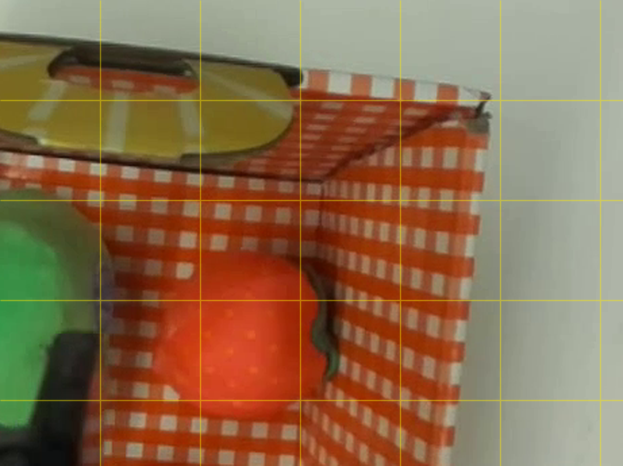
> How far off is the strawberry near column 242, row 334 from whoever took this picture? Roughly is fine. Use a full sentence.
The strawberry near column 242, row 334 is at a depth of 29 centimetres.
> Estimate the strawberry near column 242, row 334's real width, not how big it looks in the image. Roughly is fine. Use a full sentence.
In reality, the strawberry near column 242, row 334 is 5 centimetres wide.
